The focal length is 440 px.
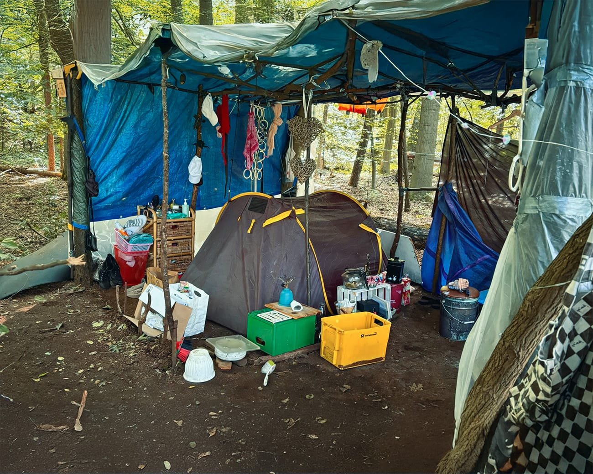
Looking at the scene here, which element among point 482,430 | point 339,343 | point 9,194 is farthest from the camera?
point 9,194

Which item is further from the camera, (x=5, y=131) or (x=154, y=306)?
(x=5, y=131)

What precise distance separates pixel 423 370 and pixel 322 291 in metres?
1.35

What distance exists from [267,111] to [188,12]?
6.40 metres

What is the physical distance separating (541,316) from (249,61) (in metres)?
3.07

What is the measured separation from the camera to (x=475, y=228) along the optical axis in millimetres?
5410

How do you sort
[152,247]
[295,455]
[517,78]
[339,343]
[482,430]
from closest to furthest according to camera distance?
[482,430] → [295,455] → [339,343] → [517,78] → [152,247]

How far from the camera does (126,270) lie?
5.63 m

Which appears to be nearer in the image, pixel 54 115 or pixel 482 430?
pixel 482 430

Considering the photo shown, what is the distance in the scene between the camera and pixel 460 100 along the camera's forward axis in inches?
486

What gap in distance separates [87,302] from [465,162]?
4.83m

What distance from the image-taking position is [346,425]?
299cm

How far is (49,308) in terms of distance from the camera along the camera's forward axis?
4.89m

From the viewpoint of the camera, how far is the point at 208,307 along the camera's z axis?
185 inches

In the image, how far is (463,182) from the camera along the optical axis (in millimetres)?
5582

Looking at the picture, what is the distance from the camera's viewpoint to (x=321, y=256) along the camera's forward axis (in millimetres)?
4891

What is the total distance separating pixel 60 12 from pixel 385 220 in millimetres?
6947

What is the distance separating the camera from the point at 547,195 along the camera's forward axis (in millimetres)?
1993

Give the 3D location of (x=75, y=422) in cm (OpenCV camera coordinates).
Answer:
(-144, 121, 289)

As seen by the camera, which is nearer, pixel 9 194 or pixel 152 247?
pixel 152 247

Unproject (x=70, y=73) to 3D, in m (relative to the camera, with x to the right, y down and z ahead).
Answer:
(-2.72, -1.97, 5.35)

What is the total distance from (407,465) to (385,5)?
9.18ft

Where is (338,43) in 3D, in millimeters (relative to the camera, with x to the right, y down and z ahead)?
(376, -1745, 4008)
